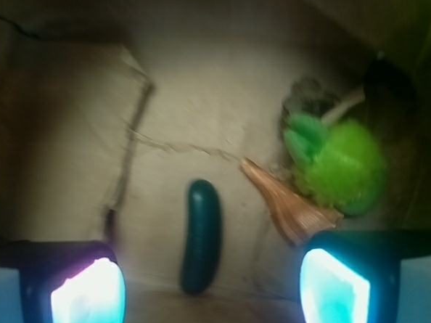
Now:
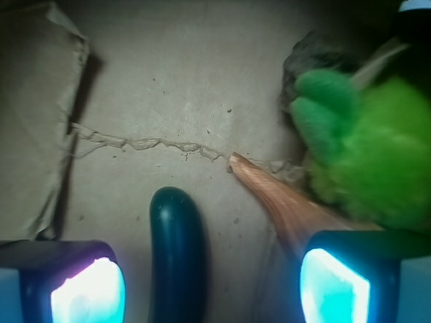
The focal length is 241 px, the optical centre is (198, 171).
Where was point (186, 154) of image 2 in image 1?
[211, 156]
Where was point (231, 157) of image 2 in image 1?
[243, 161]
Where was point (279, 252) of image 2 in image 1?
[272, 228]
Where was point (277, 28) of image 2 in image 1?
[281, 69]
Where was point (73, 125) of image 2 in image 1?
[132, 132]
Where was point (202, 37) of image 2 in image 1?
[227, 73]
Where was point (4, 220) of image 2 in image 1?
[79, 197]
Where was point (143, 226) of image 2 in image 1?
[179, 205]
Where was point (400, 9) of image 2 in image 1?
[373, 59]
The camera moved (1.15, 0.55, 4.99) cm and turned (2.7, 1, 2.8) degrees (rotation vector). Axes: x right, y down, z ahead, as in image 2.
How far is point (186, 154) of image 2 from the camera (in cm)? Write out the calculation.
In image 1: (211, 156)
Lens distortion: small
With the camera's turn undone = (211, 156) rotated by (-2.7, -1, -2.8) degrees = (206, 167)
Disparity in x = 206 - 186 = 20 px
Pixels from centre = 206 - 198 = 8 px
Depth = (focal length * move right - pixels from centre * move ahead) / disparity = (241 * 1.15 - 8 * 4.99) / 20 = (277.15 - 39.92) / 20 = 237.23 / 20 = 11.9 cm
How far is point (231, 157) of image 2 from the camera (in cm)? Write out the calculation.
In image 1: (243, 161)
Lens distortion: small
With the camera's turn undone = (243, 161) rotated by (-2.7, -1, -2.8) degrees = (238, 170)
Disparity in y = 170 - 157 = 13 px
Pixels from centre = 170 - 171 = -1 px
Depth = (focal length * move down - pixels from centre * move ahead) / disparity = (241 * 0.55 - (-1) * 4.99) / 13 = (132.55 - (-4.99)) / 13 = 137.54 / 13 = 10.6 cm
